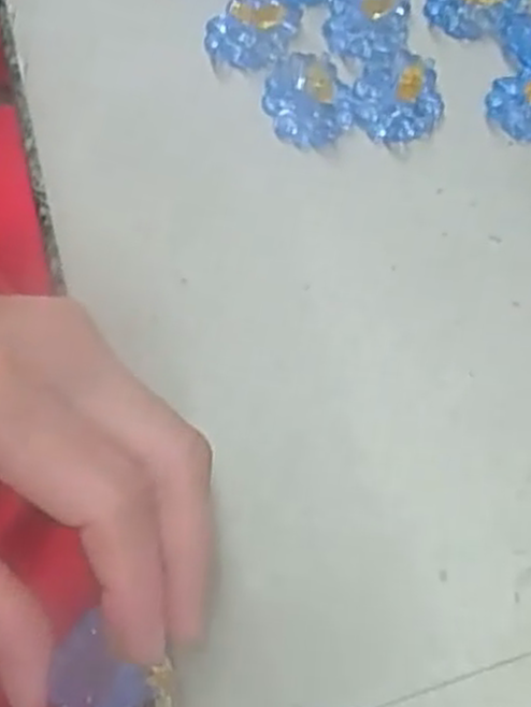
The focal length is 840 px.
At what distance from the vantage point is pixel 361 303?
27.0 cm

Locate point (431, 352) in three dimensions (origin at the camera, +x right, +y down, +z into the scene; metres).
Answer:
(0.053, 0.000, 0.265)

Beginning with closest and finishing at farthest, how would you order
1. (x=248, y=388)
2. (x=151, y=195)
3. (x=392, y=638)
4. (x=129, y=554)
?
(x=129, y=554)
(x=392, y=638)
(x=248, y=388)
(x=151, y=195)

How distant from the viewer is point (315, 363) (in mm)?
264

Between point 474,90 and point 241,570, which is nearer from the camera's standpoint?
point 241,570

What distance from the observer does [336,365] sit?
26.3 centimetres

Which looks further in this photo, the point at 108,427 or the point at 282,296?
the point at 282,296

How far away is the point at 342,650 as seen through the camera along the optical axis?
0.768 ft

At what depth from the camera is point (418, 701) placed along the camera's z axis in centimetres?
22.9

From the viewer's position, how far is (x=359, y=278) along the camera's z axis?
0.893ft

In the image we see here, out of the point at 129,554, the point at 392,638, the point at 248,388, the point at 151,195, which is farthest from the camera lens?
the point at 151,195

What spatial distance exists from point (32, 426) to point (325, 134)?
0.521 feet

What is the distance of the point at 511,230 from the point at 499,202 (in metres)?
0.011

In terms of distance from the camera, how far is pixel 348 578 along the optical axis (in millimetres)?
241

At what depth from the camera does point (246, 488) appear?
249 mm

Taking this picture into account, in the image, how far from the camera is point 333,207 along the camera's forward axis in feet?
0.922

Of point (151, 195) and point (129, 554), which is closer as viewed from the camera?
point (129, 554)

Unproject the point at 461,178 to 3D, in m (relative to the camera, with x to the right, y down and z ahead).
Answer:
(0.068, -0.061, 0.285)

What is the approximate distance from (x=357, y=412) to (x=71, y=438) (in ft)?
0.325

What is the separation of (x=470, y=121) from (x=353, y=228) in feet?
0.203

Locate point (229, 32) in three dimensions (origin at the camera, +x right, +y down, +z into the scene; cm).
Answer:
(-1.3, -11.9, 30.3)

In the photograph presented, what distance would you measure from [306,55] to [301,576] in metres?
0.181

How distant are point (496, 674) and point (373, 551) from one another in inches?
1.77
